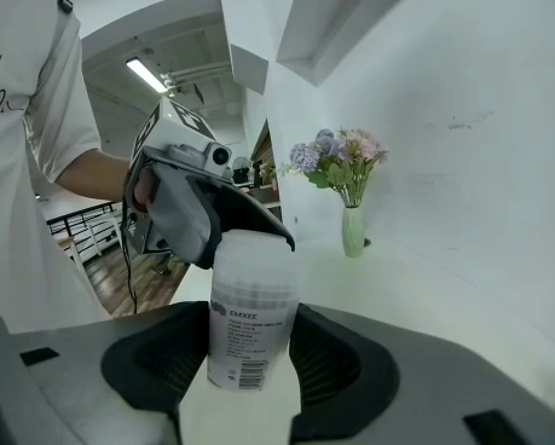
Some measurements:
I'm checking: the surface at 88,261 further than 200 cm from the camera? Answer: Yes
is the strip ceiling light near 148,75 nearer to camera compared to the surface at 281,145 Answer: No
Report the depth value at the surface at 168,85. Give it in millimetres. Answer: Its depth is about 2463 mm.
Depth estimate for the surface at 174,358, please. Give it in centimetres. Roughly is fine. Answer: 6 cm or so.
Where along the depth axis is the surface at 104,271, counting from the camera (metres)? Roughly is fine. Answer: It's about 2.26 m away.
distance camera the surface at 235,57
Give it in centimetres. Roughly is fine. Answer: Around 72 cm.
